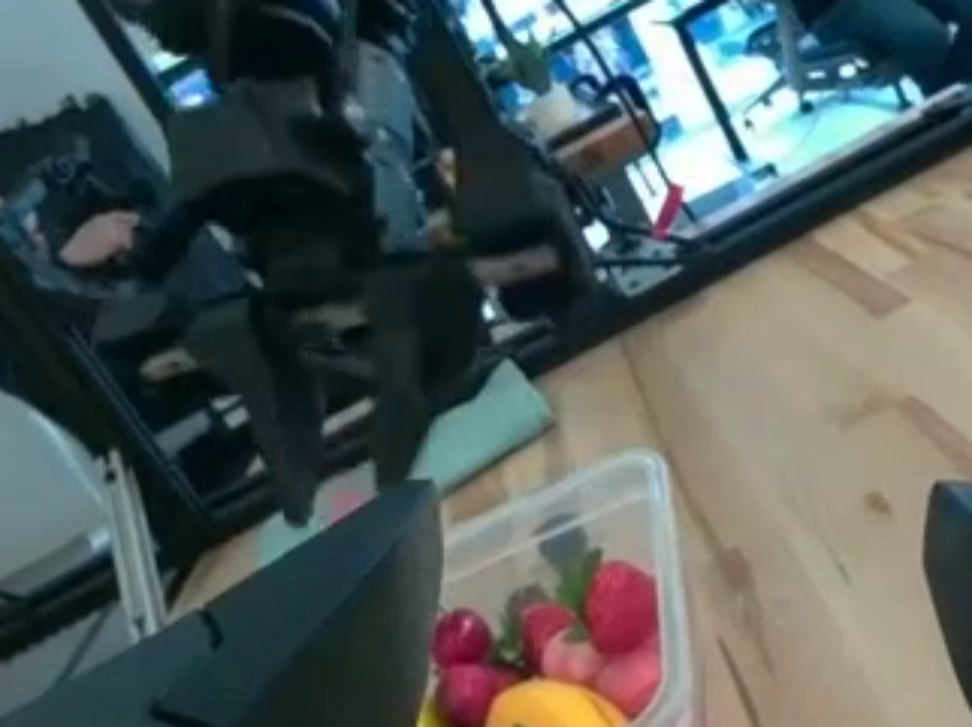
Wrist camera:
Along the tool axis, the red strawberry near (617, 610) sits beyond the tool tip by 0.209 m.
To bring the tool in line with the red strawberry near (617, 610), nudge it left.
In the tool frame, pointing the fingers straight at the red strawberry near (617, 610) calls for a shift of 0.011 m left and 0.157 m down.
